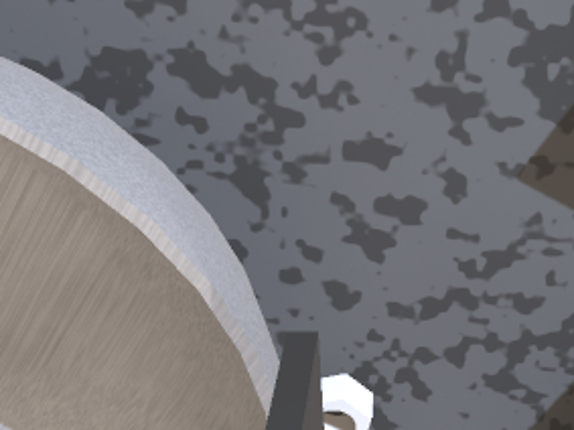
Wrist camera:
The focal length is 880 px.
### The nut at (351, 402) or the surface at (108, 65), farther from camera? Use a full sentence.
Between the nut at (351, 402) and the surface at (108, 65), the object deeper in the scene is the nut at (351, 402).

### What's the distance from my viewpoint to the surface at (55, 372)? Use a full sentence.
Measured from the camera, the surface at (55, 372) is 0.265 m away.

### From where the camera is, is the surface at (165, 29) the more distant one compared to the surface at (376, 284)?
no

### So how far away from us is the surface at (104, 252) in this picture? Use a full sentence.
The surface at (104, 252) has a depth from the camera of 0.240 m.

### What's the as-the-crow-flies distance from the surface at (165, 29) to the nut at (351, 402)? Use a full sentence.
A string stretched from the surface at (165, 29) to the nut at (351, 402) would measure 0.116 m.

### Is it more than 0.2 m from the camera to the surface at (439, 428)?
yes

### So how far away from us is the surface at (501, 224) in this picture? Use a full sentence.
The estimated depth of the surface at (501, 224) from the camera is 0.224 m.

